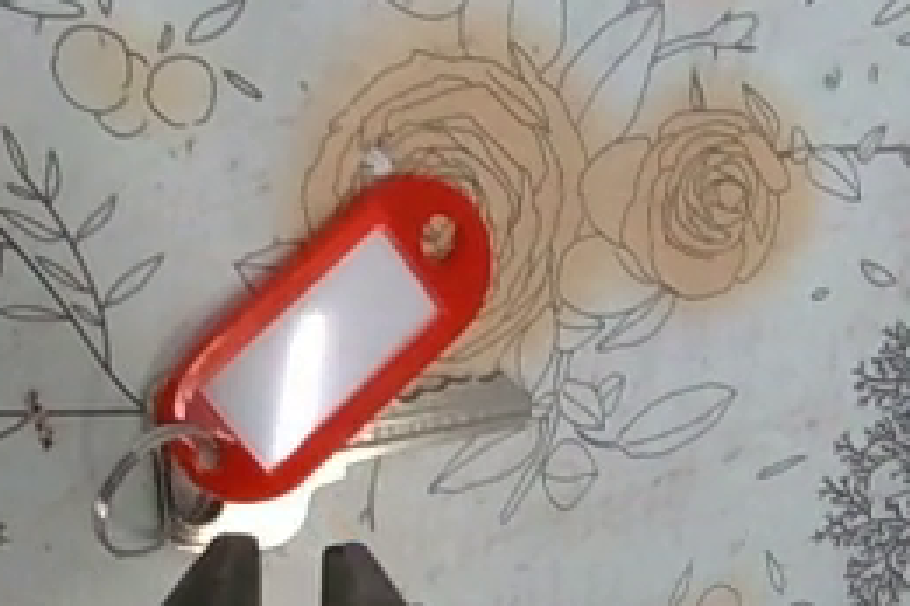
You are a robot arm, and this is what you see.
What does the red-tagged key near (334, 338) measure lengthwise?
0.048 meters

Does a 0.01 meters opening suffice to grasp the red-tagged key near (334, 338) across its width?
No

